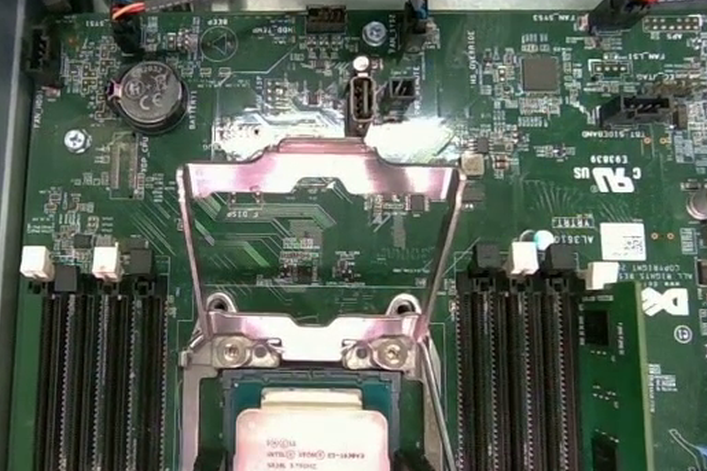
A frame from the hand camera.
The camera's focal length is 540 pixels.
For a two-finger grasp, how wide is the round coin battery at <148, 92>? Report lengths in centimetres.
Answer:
My estimate is 2.2 centimetres.
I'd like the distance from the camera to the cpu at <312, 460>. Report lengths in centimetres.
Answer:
About 15.0 centimetres from the camera.
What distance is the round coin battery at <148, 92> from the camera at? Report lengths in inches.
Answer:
Around 6.6 inches.
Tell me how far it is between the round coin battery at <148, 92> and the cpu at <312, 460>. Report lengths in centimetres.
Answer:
12.0 centimetres
